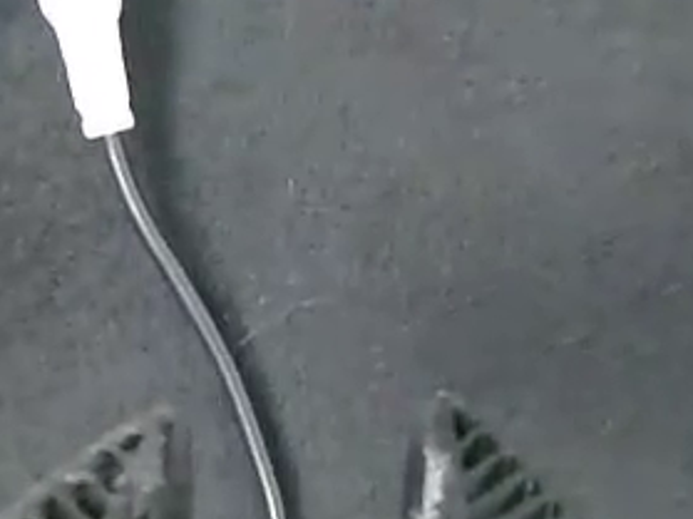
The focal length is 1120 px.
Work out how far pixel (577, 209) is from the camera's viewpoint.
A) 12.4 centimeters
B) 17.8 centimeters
B) 17.8 centimeters

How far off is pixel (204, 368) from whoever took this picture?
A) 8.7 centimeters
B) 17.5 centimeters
B) 17.5 centimeters

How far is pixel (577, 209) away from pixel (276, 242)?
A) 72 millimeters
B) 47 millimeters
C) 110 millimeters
B) 47 millimeters

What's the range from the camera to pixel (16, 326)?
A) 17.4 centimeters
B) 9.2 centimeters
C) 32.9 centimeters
A) 17.4 centimeters

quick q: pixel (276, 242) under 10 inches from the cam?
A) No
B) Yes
B) Yes

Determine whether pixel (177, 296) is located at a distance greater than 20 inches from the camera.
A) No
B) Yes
A) No

